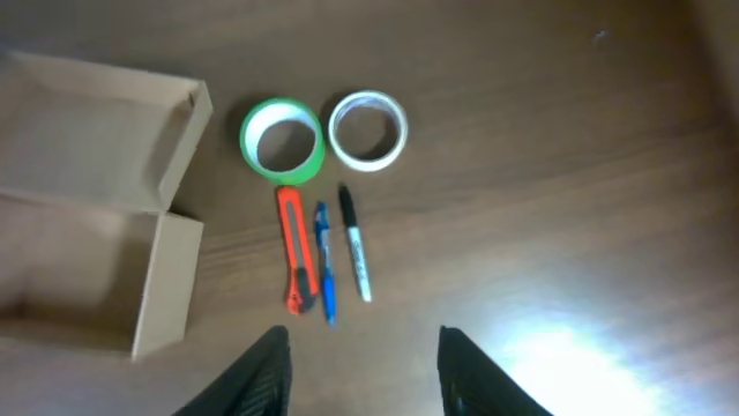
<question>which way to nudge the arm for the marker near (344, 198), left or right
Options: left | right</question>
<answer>left</answer>
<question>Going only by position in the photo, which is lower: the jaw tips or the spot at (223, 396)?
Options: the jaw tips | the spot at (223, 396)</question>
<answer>the spot at (223, 396)</answer>
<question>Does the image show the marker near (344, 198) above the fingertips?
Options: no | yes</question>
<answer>yes</answer>
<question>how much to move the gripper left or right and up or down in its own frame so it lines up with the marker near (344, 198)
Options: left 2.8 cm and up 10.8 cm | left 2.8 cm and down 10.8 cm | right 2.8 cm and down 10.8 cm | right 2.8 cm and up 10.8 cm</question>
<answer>left 2.8 cm and down 10.8 cm</answer>
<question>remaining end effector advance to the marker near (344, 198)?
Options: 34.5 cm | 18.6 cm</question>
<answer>34.5 cm</answer>
